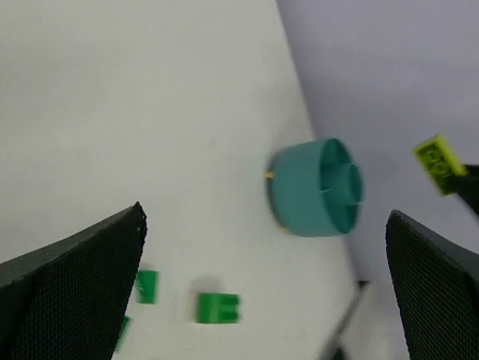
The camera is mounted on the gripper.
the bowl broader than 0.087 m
Yes.
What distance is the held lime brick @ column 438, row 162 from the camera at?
I'd say 0.466 m.
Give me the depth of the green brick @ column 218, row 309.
Approximately 0.458 m.
